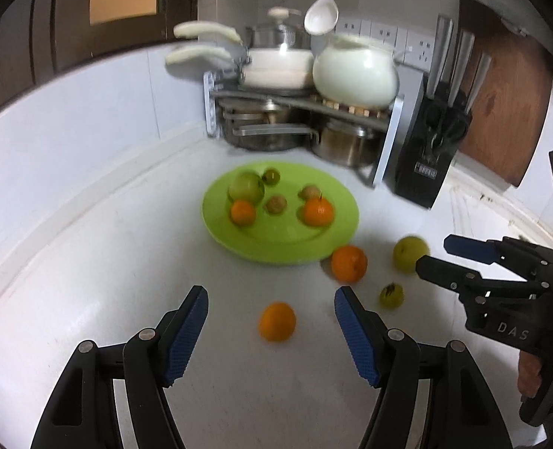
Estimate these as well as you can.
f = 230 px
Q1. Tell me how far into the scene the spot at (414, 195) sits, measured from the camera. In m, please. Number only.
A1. 0.364

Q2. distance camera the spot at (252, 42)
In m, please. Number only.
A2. 0.352

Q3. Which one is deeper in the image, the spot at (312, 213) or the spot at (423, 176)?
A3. spot at (423, 176)

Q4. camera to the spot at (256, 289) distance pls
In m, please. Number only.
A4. 0.241

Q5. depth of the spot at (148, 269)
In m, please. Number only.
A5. 0.248

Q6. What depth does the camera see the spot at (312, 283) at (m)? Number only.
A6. 0.250

